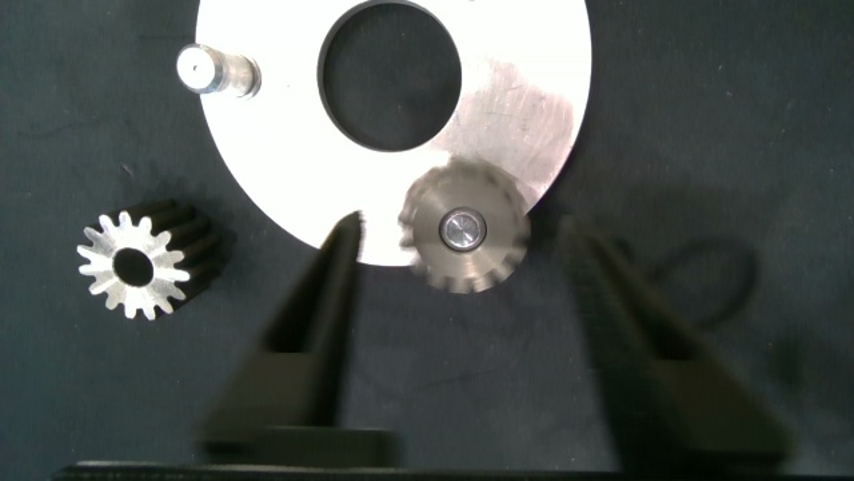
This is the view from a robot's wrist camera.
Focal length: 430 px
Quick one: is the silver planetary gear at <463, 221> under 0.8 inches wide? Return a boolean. False
